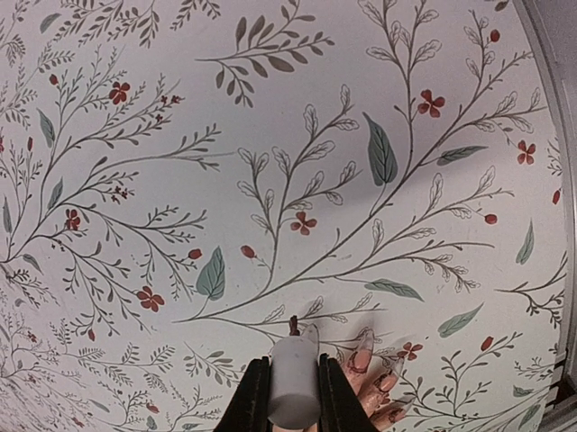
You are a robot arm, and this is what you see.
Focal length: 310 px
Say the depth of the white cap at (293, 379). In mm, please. 74
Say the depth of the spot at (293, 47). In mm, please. 133
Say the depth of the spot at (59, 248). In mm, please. 177
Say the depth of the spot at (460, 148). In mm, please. 135
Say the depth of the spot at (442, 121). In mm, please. 133
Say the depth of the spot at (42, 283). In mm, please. 189
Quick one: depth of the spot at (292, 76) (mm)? 137
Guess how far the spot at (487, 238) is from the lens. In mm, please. 143
